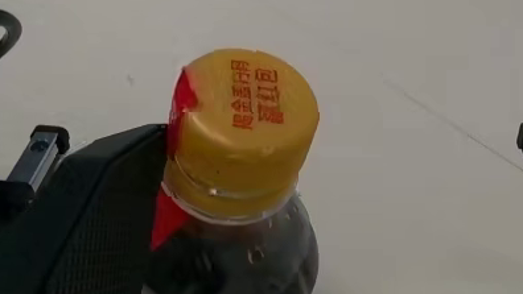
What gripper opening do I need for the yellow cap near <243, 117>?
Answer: 2.7 centimetres
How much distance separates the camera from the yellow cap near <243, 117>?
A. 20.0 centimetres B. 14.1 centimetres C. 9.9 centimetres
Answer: C.
